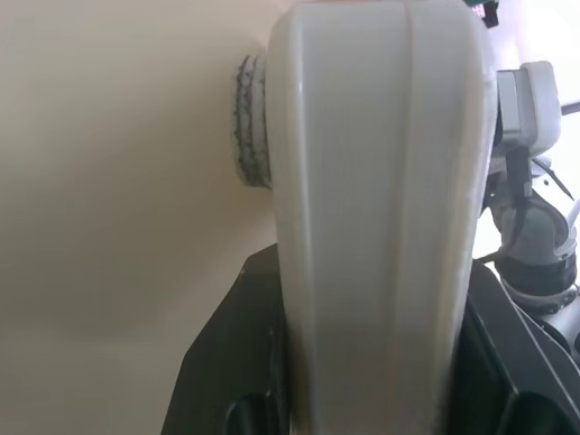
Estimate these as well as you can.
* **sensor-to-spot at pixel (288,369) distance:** 6.3 centimetres
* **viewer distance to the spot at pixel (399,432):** 6.5 centimetres
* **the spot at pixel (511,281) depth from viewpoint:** 35.2 centimetres
